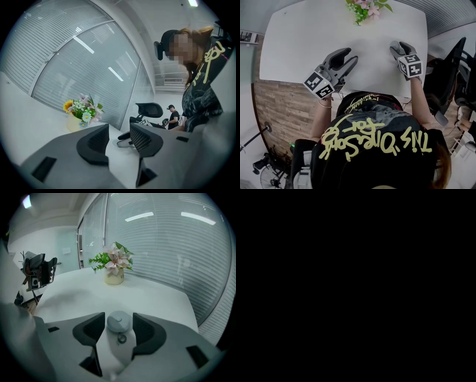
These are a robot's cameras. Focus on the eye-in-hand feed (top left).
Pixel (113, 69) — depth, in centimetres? 66.1cm
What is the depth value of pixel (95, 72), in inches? 20.0in
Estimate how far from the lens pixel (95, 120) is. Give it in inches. 9.8in
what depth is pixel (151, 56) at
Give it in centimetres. 171.1cm
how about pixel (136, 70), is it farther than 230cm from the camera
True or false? False
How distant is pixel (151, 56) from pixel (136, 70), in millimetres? 1426mm
